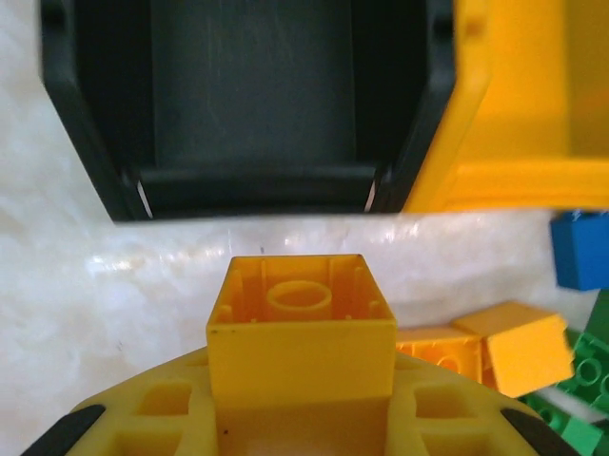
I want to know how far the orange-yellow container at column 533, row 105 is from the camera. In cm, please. 20.2 centimeters
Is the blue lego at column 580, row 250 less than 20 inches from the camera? yes
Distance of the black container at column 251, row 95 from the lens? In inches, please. 7.2 inches
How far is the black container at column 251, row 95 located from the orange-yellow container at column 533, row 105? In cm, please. 15.2 centimeters
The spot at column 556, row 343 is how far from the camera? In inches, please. 6.9 inches
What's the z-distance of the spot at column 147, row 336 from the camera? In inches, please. 7.1 inches
